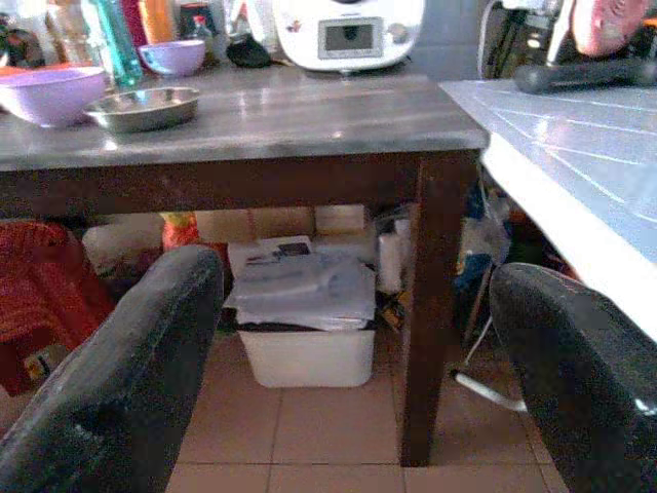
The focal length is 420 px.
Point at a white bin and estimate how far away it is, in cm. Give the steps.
Location: (307, 355)
Endpoints: (249, 359), (373, 358)
Apparent size = sqrt((373 - 249)^2 + (359 - 358)^2) = 124 px
Physical size: about 28.9 cm
Distance from the camera = focal length * physical size / apparent size = 420 * 28.9 / 124 = 97.9 cm
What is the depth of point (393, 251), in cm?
98.0
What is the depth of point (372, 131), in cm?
45.9
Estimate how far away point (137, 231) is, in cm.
110.1
